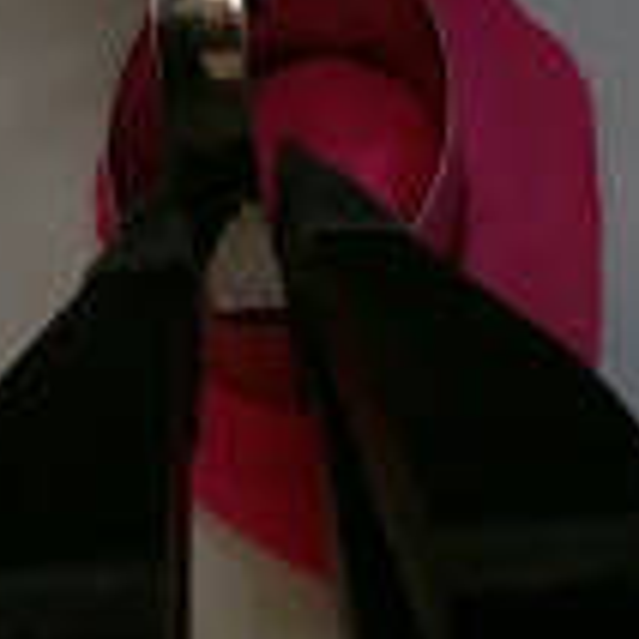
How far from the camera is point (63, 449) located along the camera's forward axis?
86 millimetres

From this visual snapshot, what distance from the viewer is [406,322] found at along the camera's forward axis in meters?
0.109

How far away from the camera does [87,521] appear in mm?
77

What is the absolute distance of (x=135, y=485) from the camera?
8.2cm

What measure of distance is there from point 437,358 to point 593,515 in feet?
0.083

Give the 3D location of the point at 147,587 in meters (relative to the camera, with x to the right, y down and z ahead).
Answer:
(-0.013, 0.015, 0.073)

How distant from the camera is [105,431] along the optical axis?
0.089 meters

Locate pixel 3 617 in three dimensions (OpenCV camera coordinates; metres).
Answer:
(-0.024, 0.017, 0.071)

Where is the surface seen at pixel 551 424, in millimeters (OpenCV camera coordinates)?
(21, 7, 90)

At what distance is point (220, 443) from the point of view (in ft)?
0.560

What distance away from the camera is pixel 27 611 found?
0.233 ft

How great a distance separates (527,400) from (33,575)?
0.155 feet

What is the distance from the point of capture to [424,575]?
80mm

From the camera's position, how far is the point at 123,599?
0.237 feet
